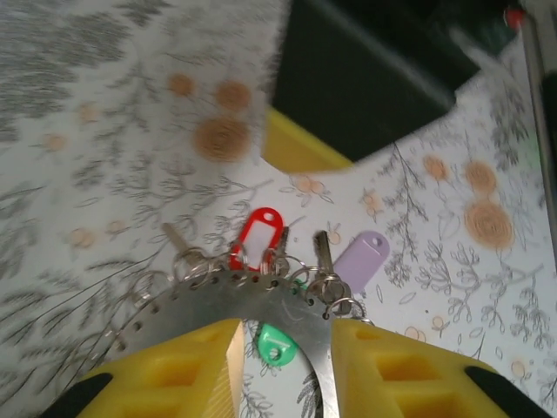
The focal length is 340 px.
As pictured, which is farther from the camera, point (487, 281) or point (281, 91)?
point (487, 281)

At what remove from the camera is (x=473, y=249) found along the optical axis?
23.5 cm

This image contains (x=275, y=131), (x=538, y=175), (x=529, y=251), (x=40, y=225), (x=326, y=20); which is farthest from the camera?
(x=538, y=175)

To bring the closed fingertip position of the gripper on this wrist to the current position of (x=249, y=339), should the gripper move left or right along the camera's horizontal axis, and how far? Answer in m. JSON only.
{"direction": "left", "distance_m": 0.019}

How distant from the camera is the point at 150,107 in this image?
23.6cm

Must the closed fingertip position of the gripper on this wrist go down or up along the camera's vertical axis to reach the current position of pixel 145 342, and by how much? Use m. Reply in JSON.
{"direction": "down", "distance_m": 0.034}

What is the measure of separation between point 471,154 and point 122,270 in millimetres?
268

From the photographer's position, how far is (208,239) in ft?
0.669

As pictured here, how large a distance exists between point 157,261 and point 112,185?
5.7 centimetres

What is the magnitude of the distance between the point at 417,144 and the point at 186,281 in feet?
0.656

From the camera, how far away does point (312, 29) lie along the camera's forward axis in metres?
0.088

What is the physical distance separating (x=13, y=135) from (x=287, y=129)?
0.645ft

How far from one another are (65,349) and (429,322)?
202 mm

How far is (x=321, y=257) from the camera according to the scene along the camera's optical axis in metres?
0.211

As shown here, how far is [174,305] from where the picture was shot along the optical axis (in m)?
0.183

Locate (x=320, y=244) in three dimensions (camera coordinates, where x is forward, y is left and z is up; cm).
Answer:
(21.4, -2.5, -2.2)

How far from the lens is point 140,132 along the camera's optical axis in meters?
0.226

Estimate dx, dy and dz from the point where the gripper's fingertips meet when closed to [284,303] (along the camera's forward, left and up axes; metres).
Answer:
(0.097, 0.000, -0.018)

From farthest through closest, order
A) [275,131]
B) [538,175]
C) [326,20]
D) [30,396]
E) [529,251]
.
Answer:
1. [538,175]
2. [529,251]
3. [30,396]
4. [275,131]
5. [326,20]

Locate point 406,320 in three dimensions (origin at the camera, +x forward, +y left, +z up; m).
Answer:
(0.205, -0.076, -0.067)

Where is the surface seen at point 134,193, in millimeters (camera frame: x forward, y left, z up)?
(208, 90, 10)

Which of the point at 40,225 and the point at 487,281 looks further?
the point at 487,281

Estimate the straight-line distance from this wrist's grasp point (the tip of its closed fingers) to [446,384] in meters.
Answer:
0.044

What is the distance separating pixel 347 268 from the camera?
0.212 metres

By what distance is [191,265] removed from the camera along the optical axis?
19.6cm

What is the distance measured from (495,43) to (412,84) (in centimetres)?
3.5

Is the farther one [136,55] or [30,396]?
[136,55]
